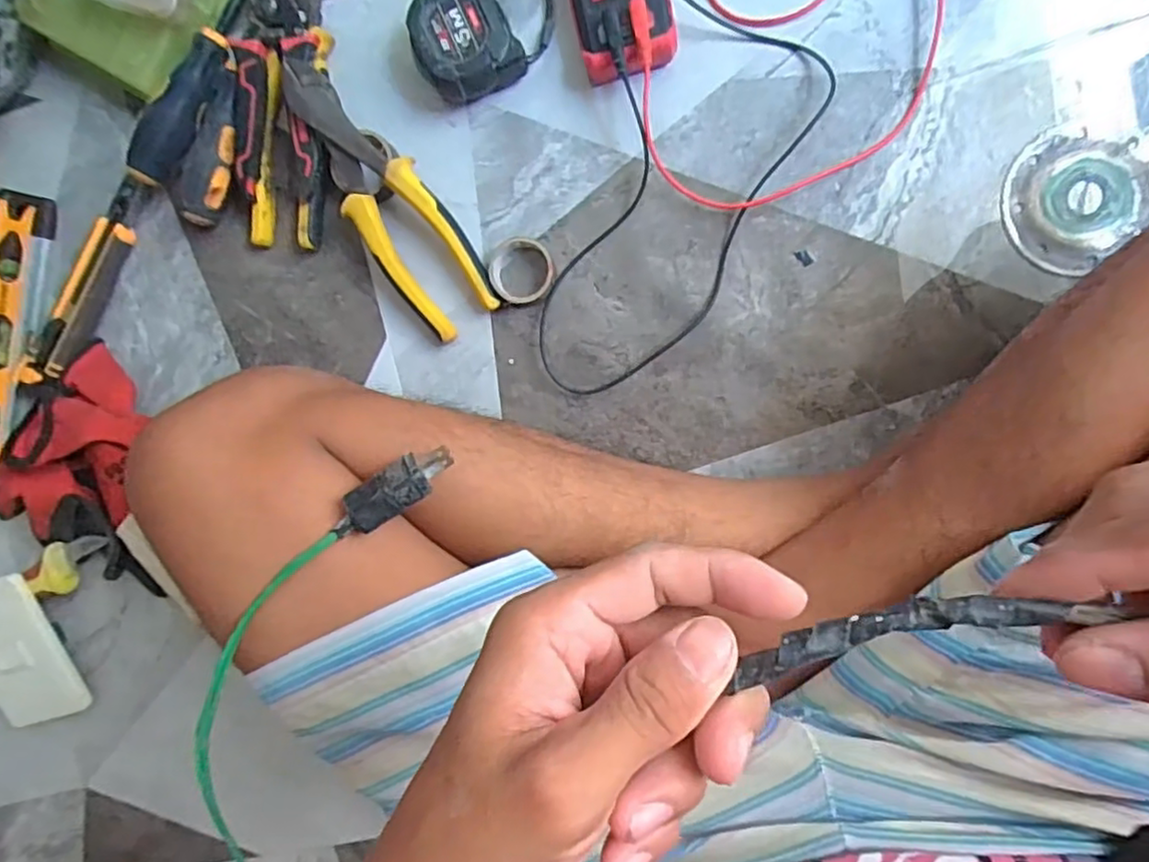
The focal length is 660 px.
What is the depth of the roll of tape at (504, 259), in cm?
44.2
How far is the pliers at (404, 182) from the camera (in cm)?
44.3
